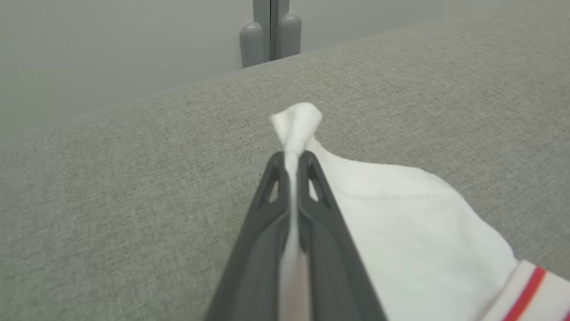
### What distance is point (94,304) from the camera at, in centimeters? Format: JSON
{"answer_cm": 12.0}

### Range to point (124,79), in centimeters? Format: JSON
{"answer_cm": 45.4}

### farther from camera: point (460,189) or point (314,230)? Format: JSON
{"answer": "point (460,189)"}

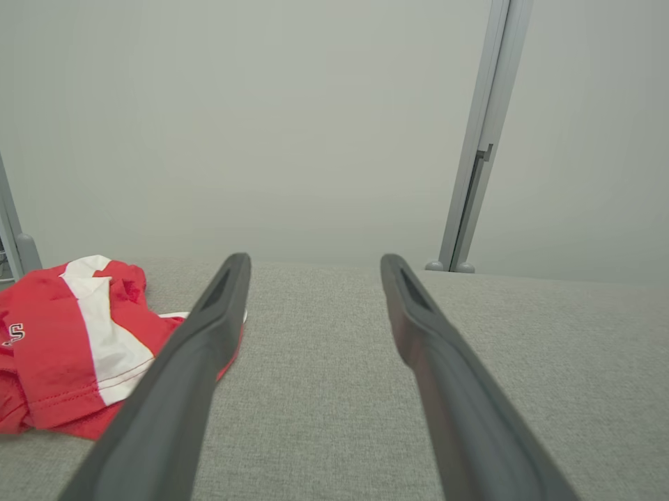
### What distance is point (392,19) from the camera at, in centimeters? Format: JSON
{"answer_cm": 57.4}

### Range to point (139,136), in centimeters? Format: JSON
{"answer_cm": 66.3}

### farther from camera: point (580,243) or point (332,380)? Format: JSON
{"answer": "point (580,243)"}

